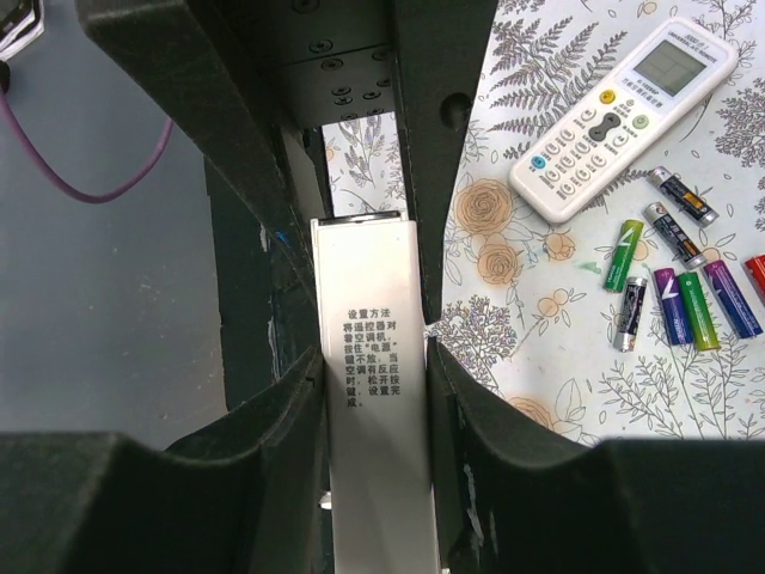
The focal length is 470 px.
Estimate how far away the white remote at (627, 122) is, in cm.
28.0
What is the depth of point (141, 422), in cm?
42.5
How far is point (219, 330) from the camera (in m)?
0.402
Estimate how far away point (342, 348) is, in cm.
13.0
